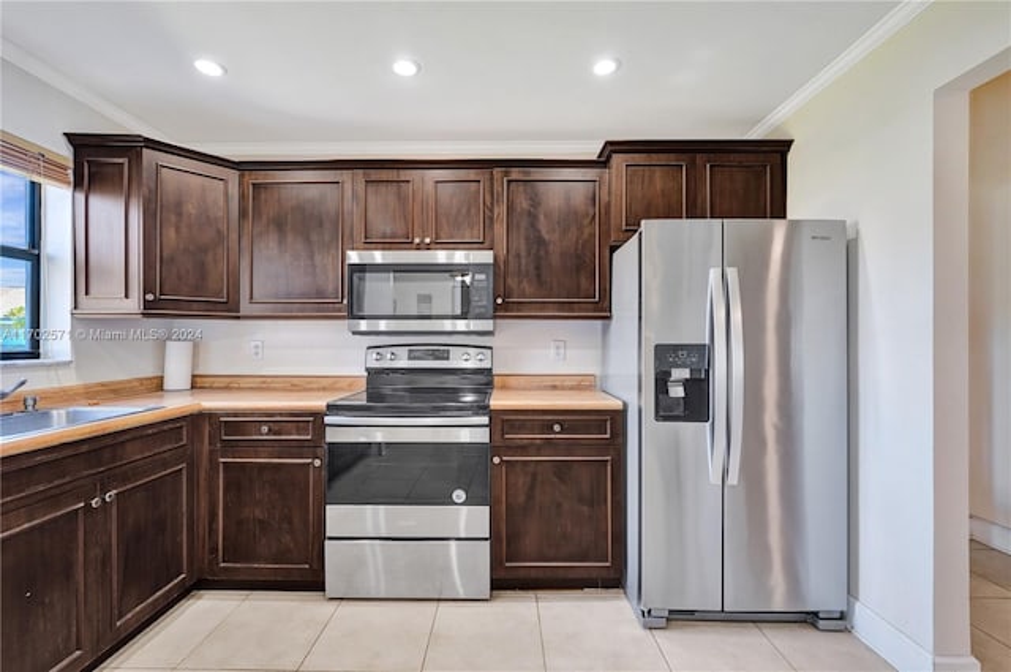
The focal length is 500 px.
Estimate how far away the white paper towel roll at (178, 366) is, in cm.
292.8
